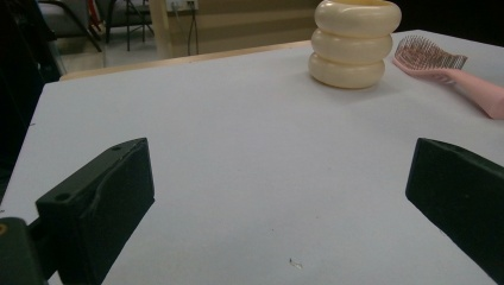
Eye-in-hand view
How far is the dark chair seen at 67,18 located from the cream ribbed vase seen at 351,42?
129.7 inches.
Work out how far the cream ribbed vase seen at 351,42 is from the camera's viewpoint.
12.1 inches.
